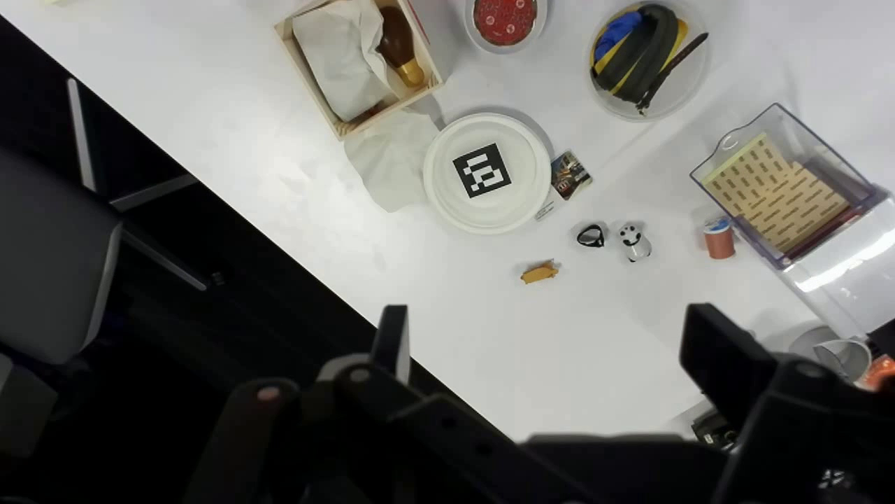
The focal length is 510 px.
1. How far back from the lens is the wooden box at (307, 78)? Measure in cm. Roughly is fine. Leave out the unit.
54
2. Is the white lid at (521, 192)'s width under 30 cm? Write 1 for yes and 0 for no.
1
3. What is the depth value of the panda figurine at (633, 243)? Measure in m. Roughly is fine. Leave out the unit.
0.65
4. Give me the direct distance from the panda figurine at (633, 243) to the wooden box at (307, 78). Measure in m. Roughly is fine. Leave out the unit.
0.43
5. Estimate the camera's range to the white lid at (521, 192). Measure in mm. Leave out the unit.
634
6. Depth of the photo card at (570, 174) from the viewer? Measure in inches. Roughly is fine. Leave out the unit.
24
